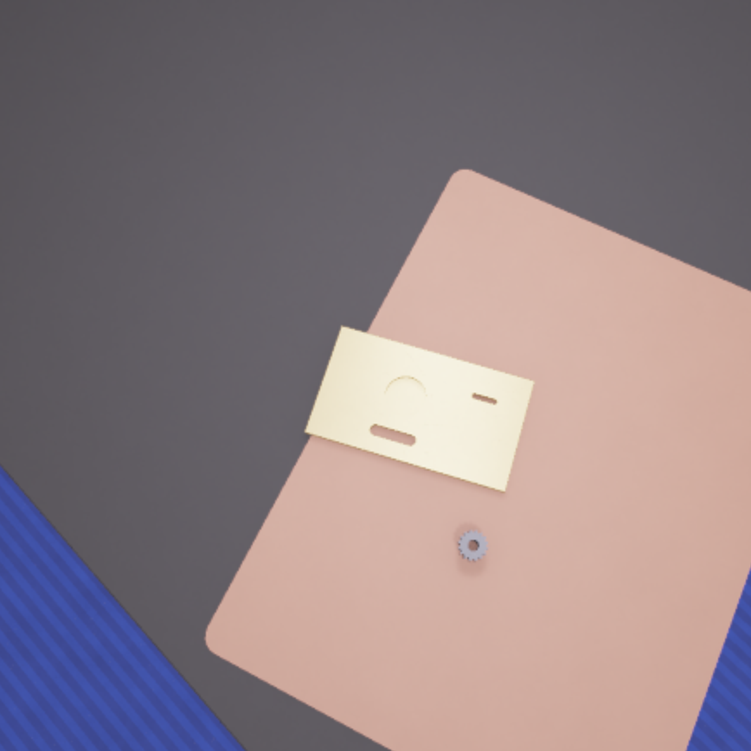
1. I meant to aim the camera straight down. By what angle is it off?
16 deg
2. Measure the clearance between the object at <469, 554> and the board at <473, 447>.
4 centimetres
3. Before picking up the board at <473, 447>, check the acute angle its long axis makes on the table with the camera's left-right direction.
18 deg
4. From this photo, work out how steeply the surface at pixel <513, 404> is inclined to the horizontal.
0 deg
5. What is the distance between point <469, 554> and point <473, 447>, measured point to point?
9 centimetres
